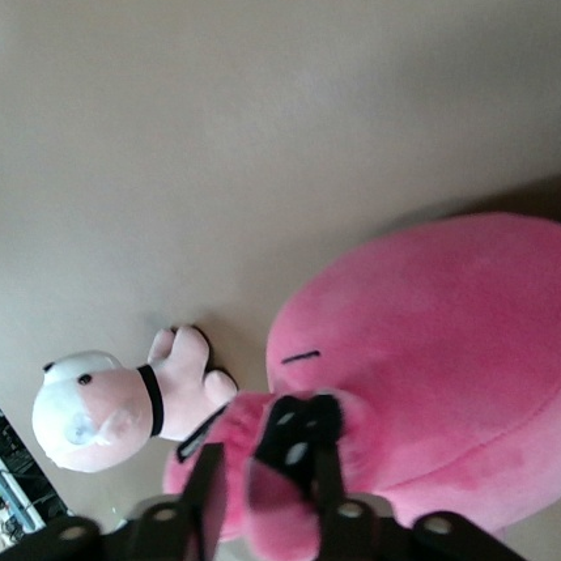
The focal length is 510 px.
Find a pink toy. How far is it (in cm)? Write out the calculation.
Location: (479, 349)
Endpoints: (295, 297), (545, 505)
Span in pixels = √((545 - 295)² + (505 - 297)²) = 325 px
True span ≈ 12.5 cm
Distance = focal length · true span / span in pixels = 510 · 12.5 / 325 = 19.6 cm
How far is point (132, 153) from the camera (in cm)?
45.5
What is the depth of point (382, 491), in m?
0.167
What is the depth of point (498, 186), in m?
0.263
